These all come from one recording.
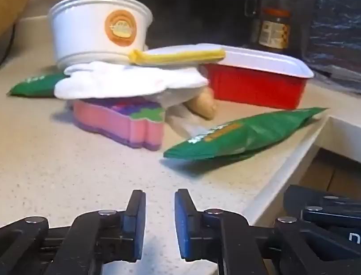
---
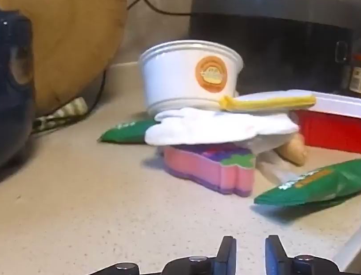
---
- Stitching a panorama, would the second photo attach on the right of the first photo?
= no
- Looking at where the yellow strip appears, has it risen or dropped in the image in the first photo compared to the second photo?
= risen
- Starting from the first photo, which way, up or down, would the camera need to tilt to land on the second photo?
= up
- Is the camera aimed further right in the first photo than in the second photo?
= yes
